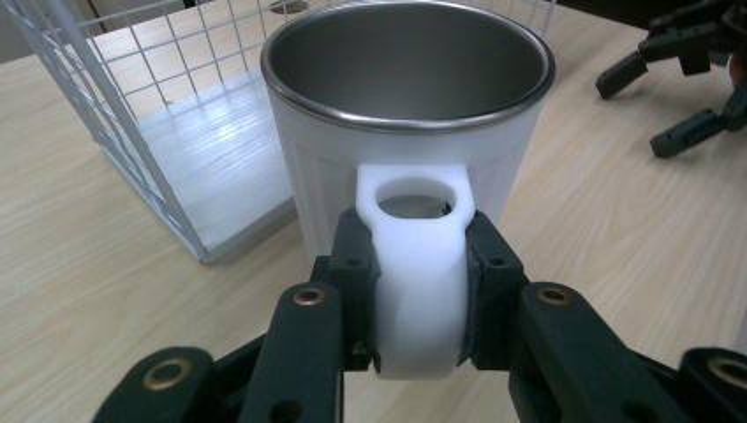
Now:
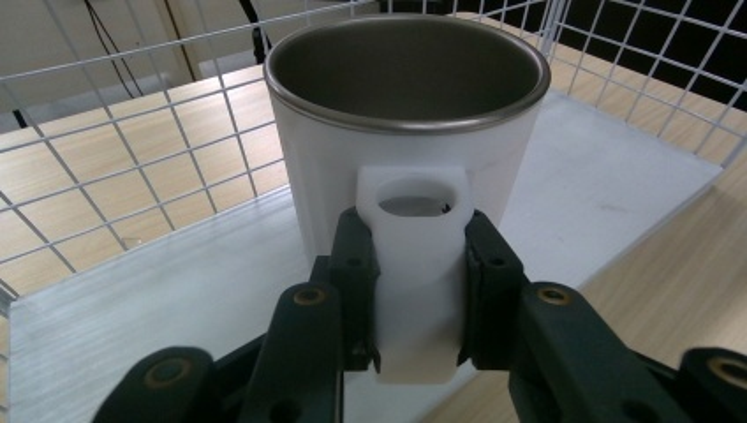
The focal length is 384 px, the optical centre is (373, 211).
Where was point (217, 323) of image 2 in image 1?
[246, 128]
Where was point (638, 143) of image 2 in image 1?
hidden
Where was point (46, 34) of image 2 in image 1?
out of view
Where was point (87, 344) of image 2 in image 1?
[167, 146]
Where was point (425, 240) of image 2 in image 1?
moved
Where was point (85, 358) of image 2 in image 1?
[170, 151]
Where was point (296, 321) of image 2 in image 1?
on the gripper
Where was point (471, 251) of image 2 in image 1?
on the gripper
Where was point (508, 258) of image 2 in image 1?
on the gripper
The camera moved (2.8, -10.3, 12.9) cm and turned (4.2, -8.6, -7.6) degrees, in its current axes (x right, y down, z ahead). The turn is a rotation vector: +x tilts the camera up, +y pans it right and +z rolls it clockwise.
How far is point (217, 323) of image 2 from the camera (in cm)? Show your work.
In image 1: (246, 128)
Lens distortion: small
Without the rotation = (246, 128) rotated by (-4.2, 8.6, 7.6) degrees = (318, 148)
Shift in y = 148 − 323 = -175 px
Pixels from centre = 148 − 211 = -63 px
Depth = (focal length × move down − pixels from centre × move ahead) / shift = (384 × (-10.3) − (-63) × 12.9) / (-175) = (-3955.2 − (-812.7)) / (-175) = -3142.5 / (-175) = 18.0 cm
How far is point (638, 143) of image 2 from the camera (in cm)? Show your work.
In image 1: hidden, so can't triangulate
Depth by eye ≈ 27.6 cm
